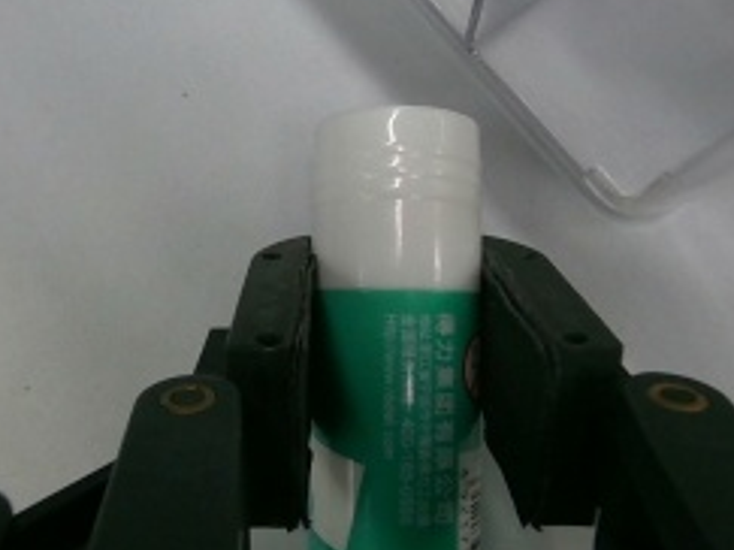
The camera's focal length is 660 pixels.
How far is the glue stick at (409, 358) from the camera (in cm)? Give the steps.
Actual size ≈ 1.8 cm
Endpoints: (321, 358), (472, 358)
Size in the image = 472 - 321 = 151 px
Distance from the camera = focal length · actual size / size in the image = 660 · 1.8 / 151 = 7.9 cm
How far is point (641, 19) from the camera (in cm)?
11.6
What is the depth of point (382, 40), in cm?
12.0
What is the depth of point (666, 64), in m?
0.115
